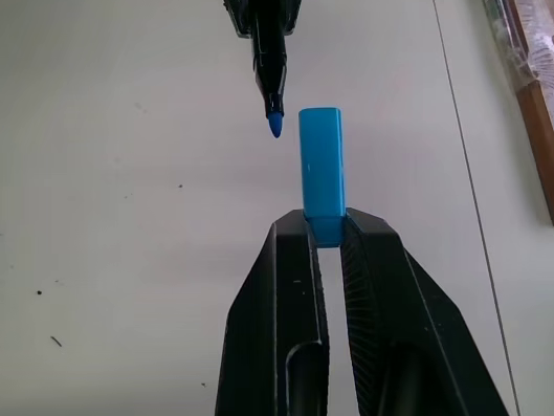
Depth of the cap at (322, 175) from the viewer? 100 millimetres
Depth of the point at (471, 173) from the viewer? 269 millimetres
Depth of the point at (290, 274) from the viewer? 71 millimetres
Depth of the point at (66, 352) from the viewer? 165 millimetres
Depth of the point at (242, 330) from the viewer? 64 millimetres
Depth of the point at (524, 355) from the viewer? 243 millimetres
